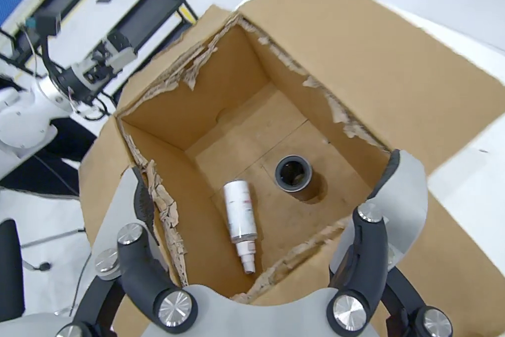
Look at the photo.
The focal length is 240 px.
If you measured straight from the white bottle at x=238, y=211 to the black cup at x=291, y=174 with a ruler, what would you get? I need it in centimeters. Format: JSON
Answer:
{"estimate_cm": 10.0}
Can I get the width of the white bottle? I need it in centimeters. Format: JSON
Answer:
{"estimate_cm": 4.1}
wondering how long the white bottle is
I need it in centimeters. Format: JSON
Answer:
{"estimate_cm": 13.6}
